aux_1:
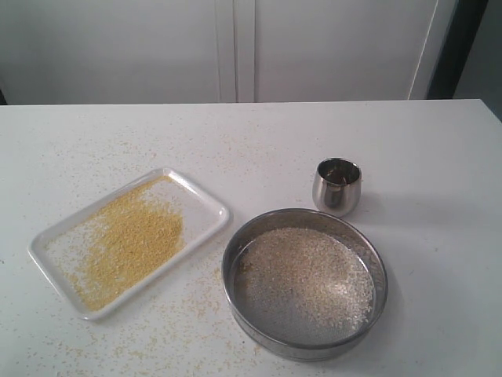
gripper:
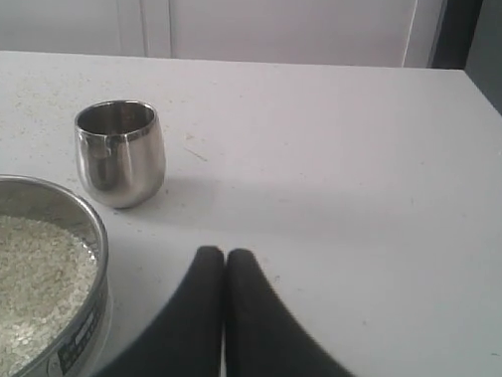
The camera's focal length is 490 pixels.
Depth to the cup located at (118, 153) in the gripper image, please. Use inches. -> 14.9
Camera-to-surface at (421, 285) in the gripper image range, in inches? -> 14.0
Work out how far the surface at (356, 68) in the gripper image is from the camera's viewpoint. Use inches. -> 27.3
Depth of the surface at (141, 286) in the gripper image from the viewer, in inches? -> 13.6
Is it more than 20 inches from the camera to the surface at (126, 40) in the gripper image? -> yes
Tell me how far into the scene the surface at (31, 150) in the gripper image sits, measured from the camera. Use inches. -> 19.4
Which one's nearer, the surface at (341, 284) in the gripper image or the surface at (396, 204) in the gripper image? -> surface at (341, 284) in the gripper image
